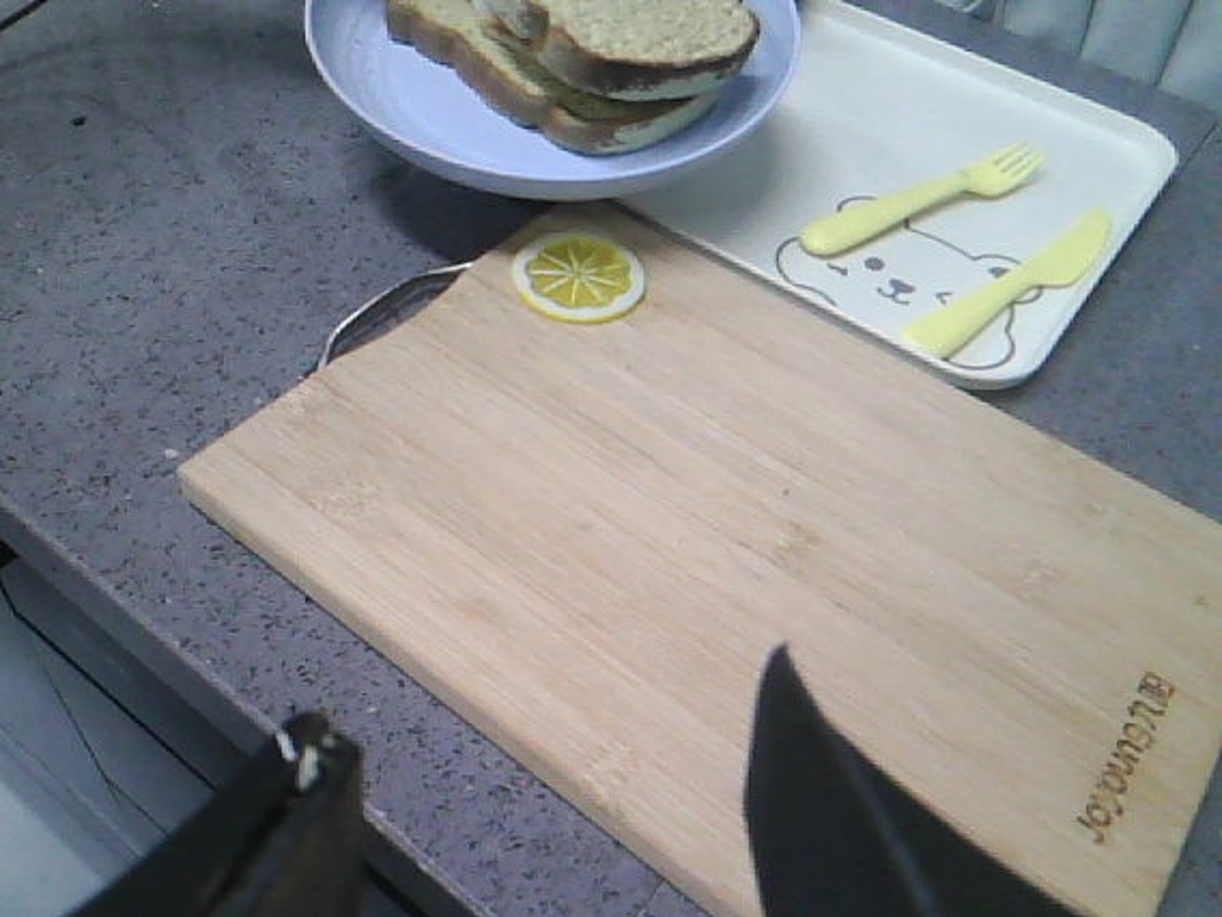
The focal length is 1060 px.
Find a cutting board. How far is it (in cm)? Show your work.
Location: (749, 560)
Endpoints: (304, 383), (1183, 837)
Size in the image = √((1183 − 304)² + (837 − 383)²) = 989 px
True size ≈ 32.8 cm
Depth = focal length × true size / size in the image = 1060 × 32.8 / 989 = 35.2 cm
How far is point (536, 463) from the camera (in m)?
0.39
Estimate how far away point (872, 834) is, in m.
0.08
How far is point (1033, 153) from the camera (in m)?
0.57
